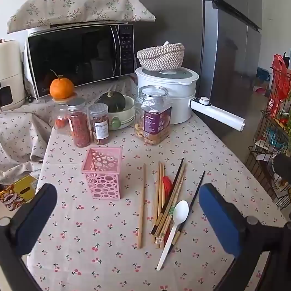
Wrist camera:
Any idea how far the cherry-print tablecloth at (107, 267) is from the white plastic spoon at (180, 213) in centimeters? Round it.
around 18cm
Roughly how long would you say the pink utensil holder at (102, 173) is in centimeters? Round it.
around 12cm
